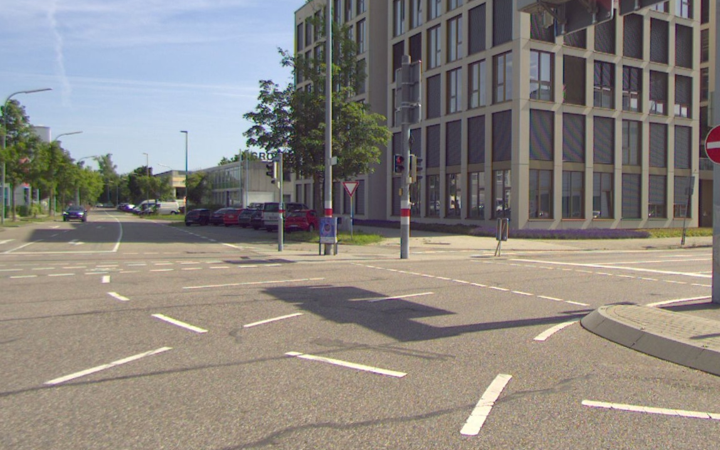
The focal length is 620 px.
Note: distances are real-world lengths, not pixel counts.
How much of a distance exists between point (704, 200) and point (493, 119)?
2458 cm

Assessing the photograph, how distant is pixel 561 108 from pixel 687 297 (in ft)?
101

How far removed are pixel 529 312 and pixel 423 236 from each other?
882 inches

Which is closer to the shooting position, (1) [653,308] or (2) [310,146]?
(1) [653,308]

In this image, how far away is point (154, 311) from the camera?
832 cm

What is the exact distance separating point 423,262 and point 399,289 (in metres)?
5.66

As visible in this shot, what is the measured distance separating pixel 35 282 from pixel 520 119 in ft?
97.9

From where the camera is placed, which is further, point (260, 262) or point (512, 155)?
point (512, 155)

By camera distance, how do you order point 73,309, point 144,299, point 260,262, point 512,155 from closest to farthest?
point 73,309 < point 144,299 < point 260,262 < point 512,155

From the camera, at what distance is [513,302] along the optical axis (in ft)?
28.9

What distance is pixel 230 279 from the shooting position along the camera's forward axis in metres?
12.1

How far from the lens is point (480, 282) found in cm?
1116

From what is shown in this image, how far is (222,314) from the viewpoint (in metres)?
8.22

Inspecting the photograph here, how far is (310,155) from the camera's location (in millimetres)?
33265

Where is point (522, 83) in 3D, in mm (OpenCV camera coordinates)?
(9786, -8169, 36149)

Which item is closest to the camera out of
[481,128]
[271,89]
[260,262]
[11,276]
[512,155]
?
[11,276]

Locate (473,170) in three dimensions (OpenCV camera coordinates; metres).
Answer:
(7.68, -3.53, 41.00)

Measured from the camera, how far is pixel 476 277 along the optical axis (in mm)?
12004

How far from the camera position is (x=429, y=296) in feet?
31.2

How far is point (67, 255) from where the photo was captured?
61.5 feet

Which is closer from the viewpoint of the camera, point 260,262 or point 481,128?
point 260,262

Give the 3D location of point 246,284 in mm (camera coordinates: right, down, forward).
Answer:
(-1938, 998, 11018)

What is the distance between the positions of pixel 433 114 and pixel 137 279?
3483 cm
